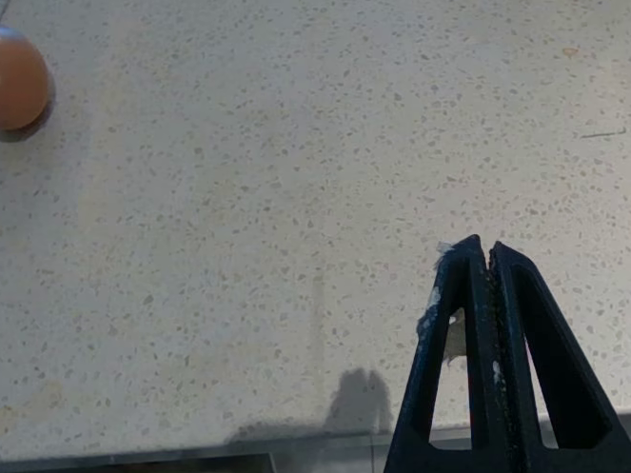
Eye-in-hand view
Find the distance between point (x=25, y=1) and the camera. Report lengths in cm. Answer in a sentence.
Point (x=25, y=1) lies at roughly 43.9 cm from the camera.
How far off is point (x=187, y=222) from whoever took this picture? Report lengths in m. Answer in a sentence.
Point (x=187, y=222) sits 0.350 m from the camera.
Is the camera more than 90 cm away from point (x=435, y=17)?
No.
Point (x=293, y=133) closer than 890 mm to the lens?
Yes.
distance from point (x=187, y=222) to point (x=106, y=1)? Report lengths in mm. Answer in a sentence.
Point (x=106, y=1) lies at a distance from point (x=187, y=222) of about 172 mm.
